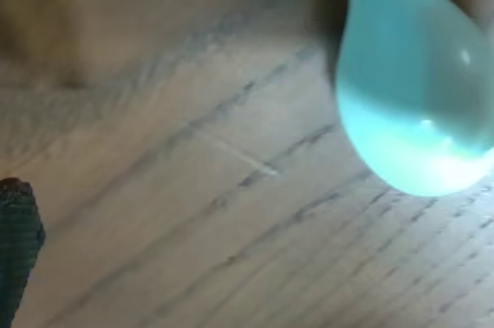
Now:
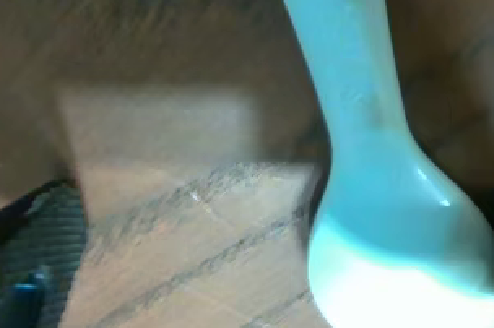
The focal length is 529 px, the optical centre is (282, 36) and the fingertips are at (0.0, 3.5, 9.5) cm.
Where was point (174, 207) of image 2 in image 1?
[192, 50]
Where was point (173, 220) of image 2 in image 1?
[191, 63]
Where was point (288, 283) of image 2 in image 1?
[293, 127]
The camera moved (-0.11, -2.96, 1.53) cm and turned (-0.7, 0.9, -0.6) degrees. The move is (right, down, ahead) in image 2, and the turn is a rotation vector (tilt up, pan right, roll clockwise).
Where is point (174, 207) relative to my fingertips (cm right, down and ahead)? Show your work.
In image 1: (192, 50)
Lens distortion: small
Without the rotation = (192, 50) rotated by (0.7, -0.9, 0.6) degrees = (183, 43)
Disparity in y = 43 - 207 = -164 px
Pixels from centre = 43 - 36 = 7 px
Depth = (focal length · move down - pixels from centre · move ahead) / disparity = (529 · (-2.96) - 7 · 1.53) / (-164) = (-1565.84 - 10.71) / (-164) = -1576.55 / (-164) = 9.6 cm
Right of the camera = (x - centre x) · depth / focal length = (174 - 282) · 9.6 / 529 = -2.0 cm
Down from the camera = (y - centre y) · depth / focal length = (207 - 36) · 9.6 / 529 = 3.1 cm
From the fingertips = (right, down, depth) - fingertips = (-2.0, 3.1, 9.6) - (0.0, 3.5, 9.5) = (-2.0, -0.4, 0.1) cm
Between the fingers? yes
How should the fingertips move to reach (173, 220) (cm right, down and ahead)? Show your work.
In image 1: (191, 63)
Lens distortion: small
Without the rotation = (191, 63) rotated by (0.7, -0.9, 0.6) degrees = (182, 56)
Disparity in y = 56 - 220 = -164 px
Pixels from centre = 56 - 36 = 20 px
Depth = (focal length · move down - pixels from centre · move ahead) / disparity = (529 · (-2.96) - 20 · 1.53) / (-164) = (-1565.84 - 30.6) / (-164) = -1596.44 / (-164) = 9.7 cm
Right of the camera = (x - centre x) · depth / focal length = (173 - 282) · 9.7 / 529 = -2.0 cm
Down from the camera = (y - centre y) · depth / focal length = (220 - 36) · 9.7 / 529 = 3.4 cm
From the fingertips = (right, down, depth) - fingertips = (-2.0, 3.4, 9.7) - (0.0, 3.5, 9.5) = (-2.0, -0.1, 0.2) cm
Between the fingers? maybe
